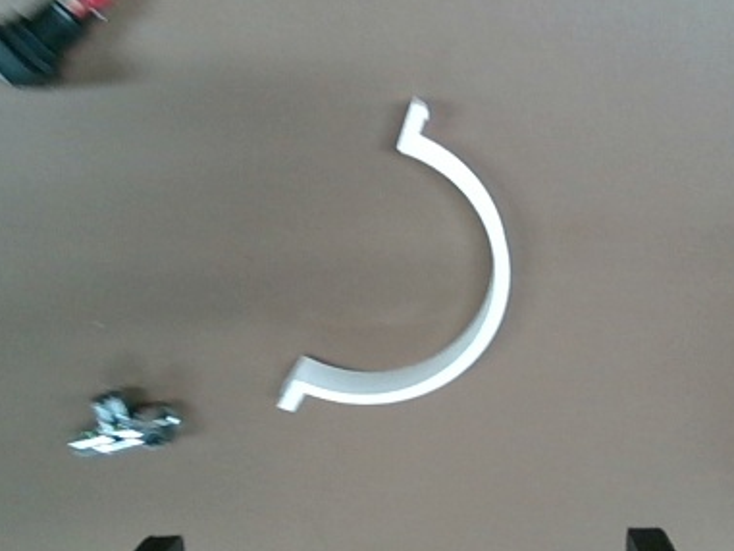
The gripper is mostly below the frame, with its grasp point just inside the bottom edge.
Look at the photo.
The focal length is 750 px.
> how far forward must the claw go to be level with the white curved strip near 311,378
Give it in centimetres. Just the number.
26.9
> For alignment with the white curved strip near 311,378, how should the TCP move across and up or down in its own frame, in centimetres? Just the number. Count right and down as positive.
[-7.5, 2.7]
